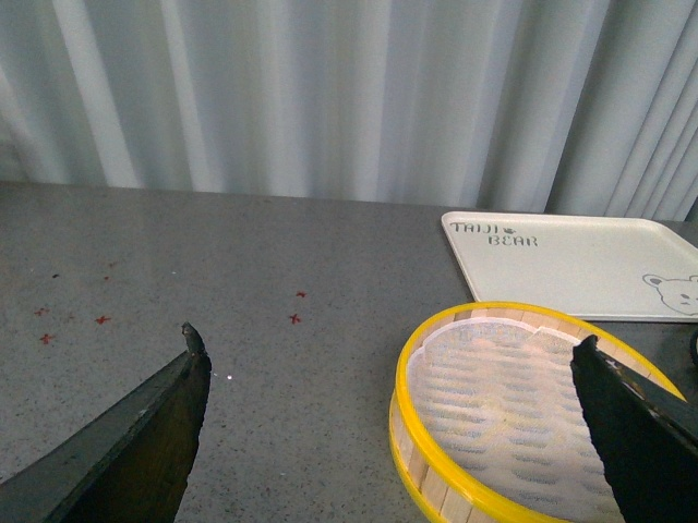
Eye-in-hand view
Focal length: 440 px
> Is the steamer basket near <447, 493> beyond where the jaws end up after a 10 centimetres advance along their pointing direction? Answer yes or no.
No.
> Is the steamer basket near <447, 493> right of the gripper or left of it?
Right.
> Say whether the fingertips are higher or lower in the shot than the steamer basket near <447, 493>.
Higher.
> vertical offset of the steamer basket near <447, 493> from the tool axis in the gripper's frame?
18.9 centimetres down.
